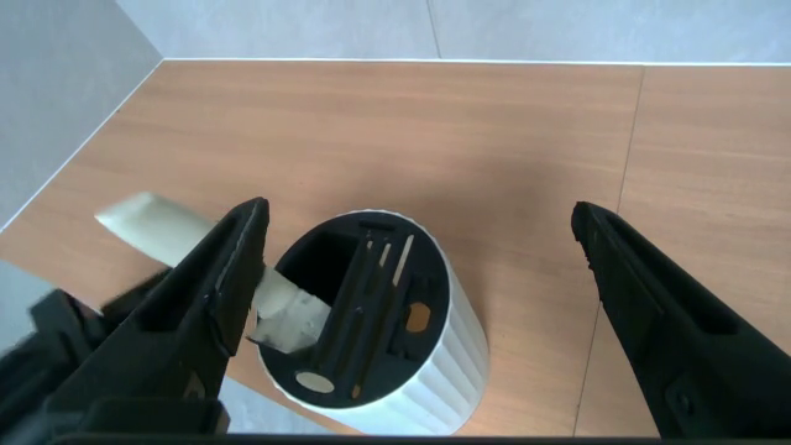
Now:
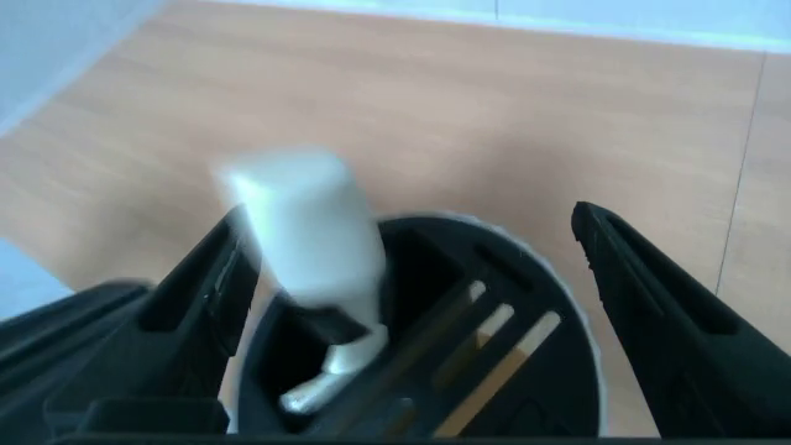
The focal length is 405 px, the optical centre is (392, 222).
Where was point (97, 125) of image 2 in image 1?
[115, 181]
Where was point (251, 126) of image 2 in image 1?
[248, 168]
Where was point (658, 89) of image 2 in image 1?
[566, 103]
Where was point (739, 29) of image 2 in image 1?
[620, 51]
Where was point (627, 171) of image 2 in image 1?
[544, 172]
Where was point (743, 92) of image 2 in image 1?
[628, 99]
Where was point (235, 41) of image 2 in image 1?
[225, 95]
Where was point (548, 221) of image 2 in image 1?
[486, 219]
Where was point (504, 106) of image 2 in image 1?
[450, 130]
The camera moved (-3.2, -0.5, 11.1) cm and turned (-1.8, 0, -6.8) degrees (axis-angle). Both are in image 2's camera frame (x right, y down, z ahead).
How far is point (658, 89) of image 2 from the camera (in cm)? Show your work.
In image 1: (566, 103)
Lens distortion: small
With the camera's turn undone = (566, 103) rotated by (1.8, 0, 6.8) degrees = (581, 111)
Disparity in x = 581 - 658 = -77 px
Pixels from centre = 581 - 392 = 189 px
Depth = (focal length * move right - pixels from centre * move ahead) / disparity = (405 * (-3.2) - 189 * 11.1) / (-77) = (-1296 - 2097.9) / (-77) = -3393.9 / (-77) = 44.1 cm
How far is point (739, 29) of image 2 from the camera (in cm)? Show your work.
In image 1: (620, 51)
Lens distortion: small
With the camera's turn undone = (620, 51) rotated by (1.8, 0, 6.8) degrees = (643, 65)
Disparity in x = 643 - 739 = -96 px
Pixels from centre = 643 - 392 = 251 px
Depth = (focal length * move right - pixels from centre * move ahead) / disparity = (405 * (-3.2) - 251 * 11.1) / (-96) = (-1296 - 2786.1) / (-96) = -4082.1 / (-96) = 42.5 cm
